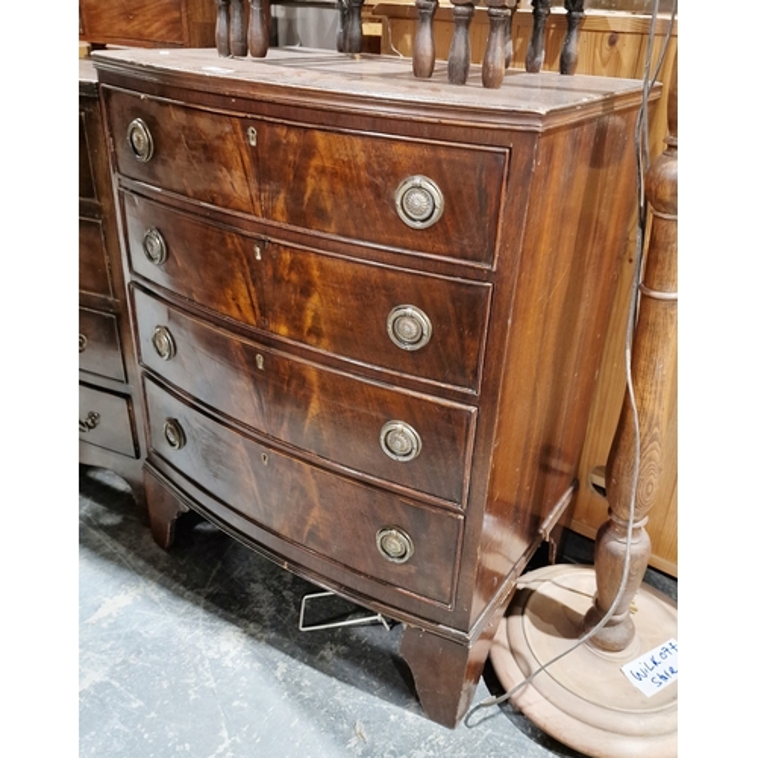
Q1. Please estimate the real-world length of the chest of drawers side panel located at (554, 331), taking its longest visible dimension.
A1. approx. 0.72 metres

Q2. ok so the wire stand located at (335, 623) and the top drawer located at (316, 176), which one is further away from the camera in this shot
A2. the wire stand

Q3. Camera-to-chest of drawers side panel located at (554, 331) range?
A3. approx. 1.52 metres

